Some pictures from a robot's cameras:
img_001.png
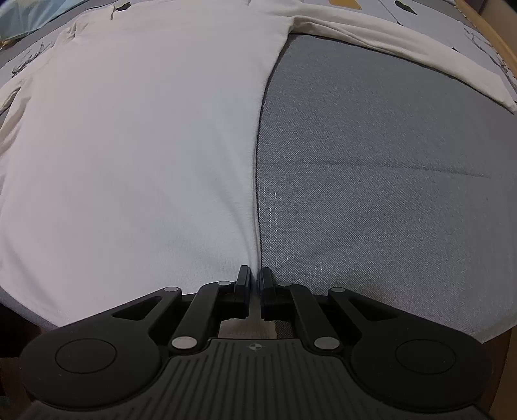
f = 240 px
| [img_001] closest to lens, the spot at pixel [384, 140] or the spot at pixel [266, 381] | the spot at pixel [266, 381] |
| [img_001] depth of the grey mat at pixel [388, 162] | 7.4 inches |
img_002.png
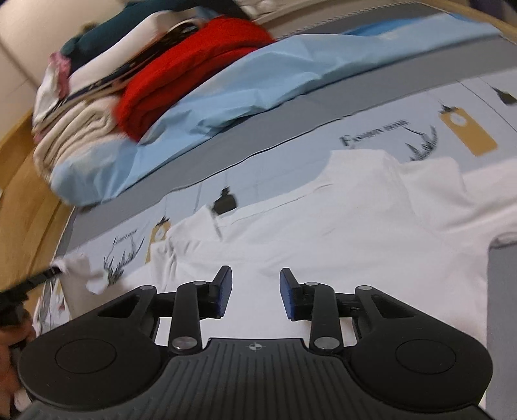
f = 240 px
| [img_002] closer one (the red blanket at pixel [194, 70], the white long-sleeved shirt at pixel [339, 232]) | the white long-sleeved shirt |
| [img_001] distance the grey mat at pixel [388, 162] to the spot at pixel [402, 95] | 4.1 inches |
